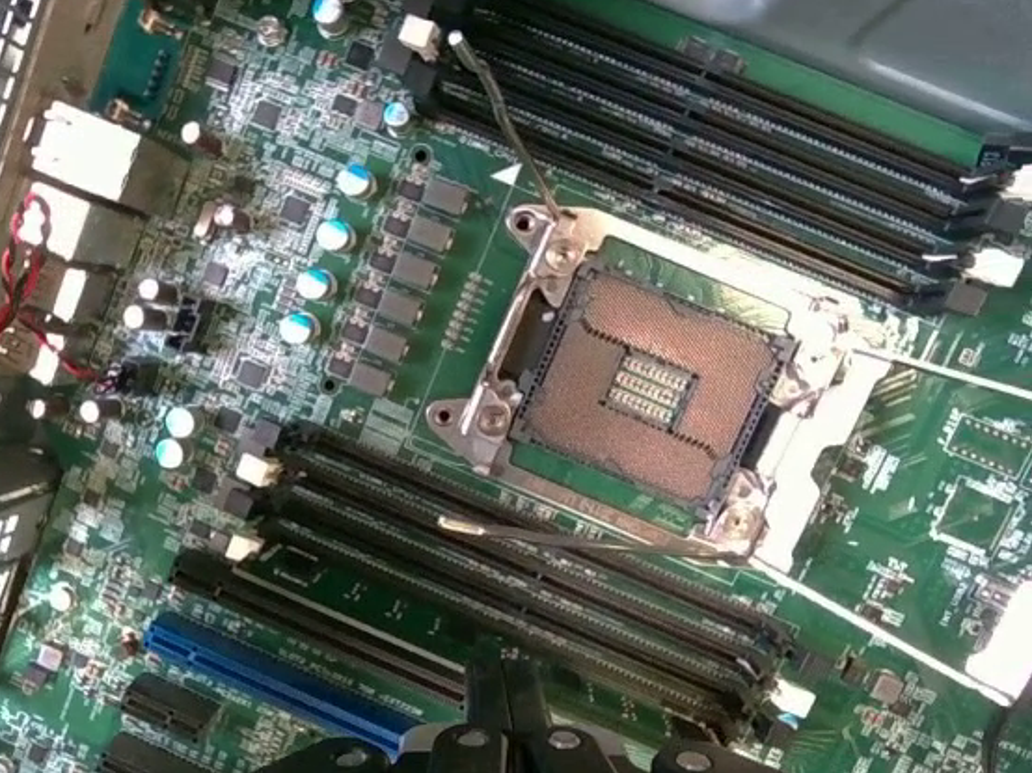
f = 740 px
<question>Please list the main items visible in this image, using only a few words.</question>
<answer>Motherboard, processor socket, memory slots, expansion slots, capacitors, gripper</answer>
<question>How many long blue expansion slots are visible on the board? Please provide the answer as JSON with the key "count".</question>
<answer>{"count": 1}</answer>
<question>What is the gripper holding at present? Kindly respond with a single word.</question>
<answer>Nothing</answer>
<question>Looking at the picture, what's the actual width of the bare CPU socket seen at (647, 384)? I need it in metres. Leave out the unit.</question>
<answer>0.059</answer>
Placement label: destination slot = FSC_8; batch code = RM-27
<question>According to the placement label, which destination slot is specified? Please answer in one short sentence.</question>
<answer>The specified destination slot is FSC_8.</answer>
